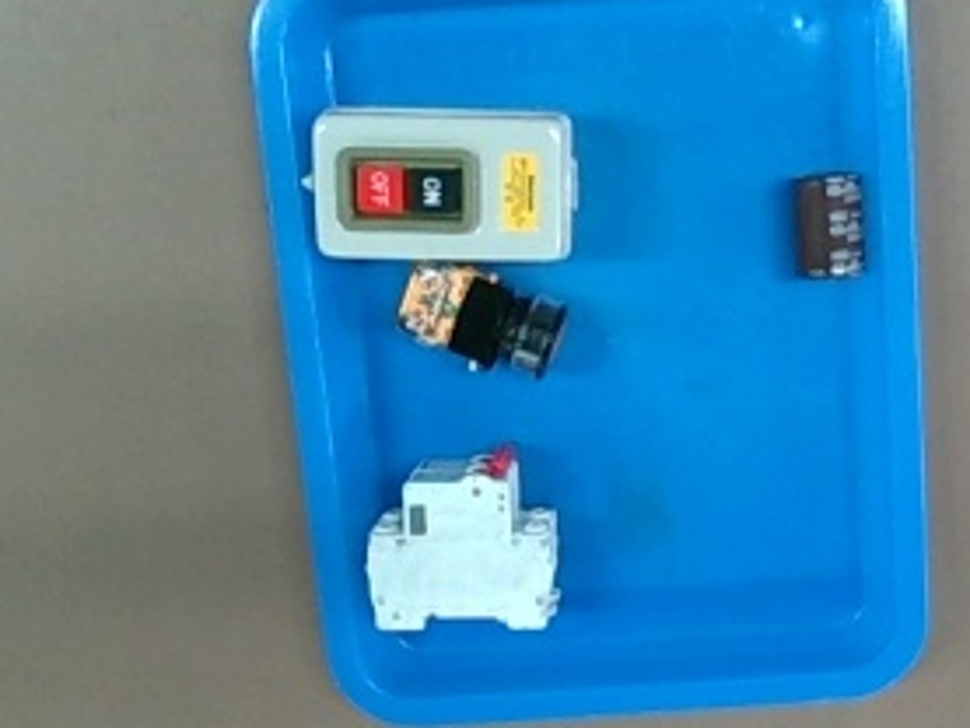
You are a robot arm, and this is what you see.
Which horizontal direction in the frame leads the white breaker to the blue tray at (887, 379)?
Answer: right
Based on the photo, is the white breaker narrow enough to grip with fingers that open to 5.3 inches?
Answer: yes
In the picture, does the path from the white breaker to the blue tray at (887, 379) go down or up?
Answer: up
